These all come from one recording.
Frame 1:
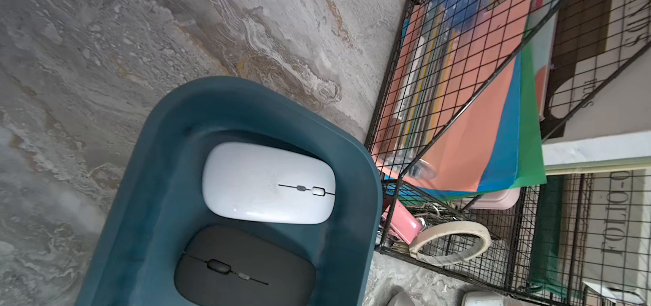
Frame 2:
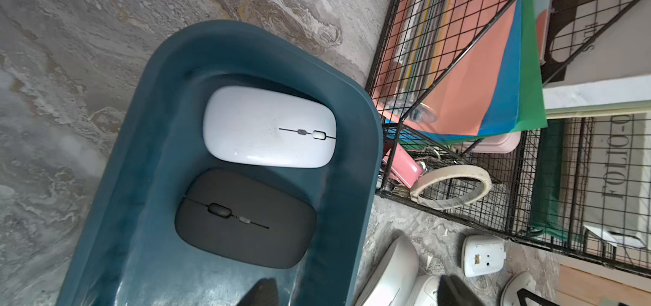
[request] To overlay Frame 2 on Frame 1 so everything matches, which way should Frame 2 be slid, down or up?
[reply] down
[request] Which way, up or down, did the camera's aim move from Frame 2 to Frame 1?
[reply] up
